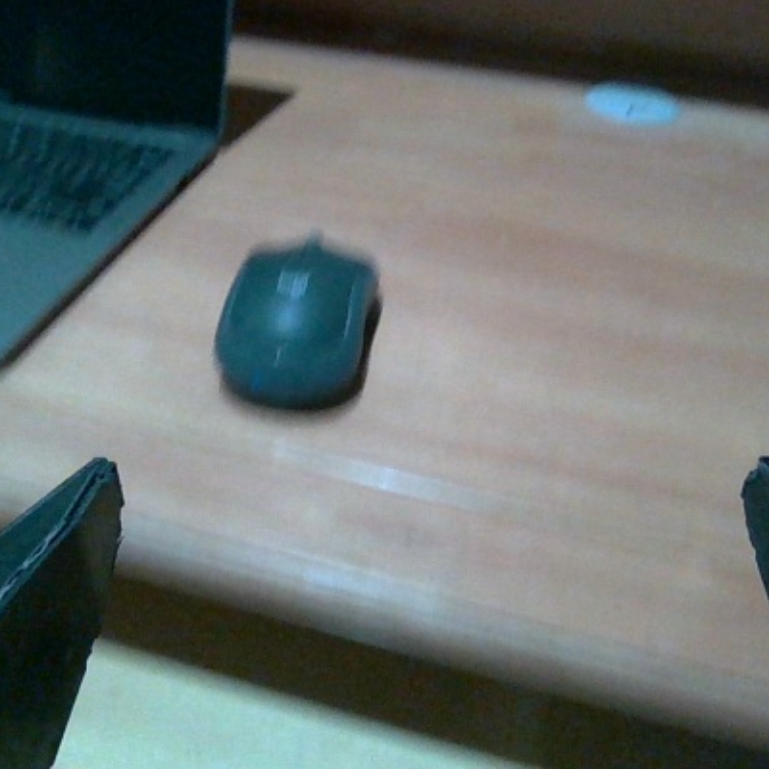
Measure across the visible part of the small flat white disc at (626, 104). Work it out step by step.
Physical size ≈ 7.5 cm
Edges: (584, 100), (680, 110)
Apparent size = √((680 − 584)² + (110 − 100)²) = 97 px
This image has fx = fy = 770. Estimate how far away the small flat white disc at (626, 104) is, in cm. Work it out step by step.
Distance = focal length × physical size / apparent size = 770 × 7.5 / 97 = 59.5 cm
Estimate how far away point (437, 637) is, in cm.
22.3
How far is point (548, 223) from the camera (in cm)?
43.6
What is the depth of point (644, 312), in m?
0.366
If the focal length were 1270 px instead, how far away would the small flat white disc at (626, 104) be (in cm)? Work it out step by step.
Distance = focal length × physical size / apparent size = 1270 × 7.5 / 97 = 98.2 cm
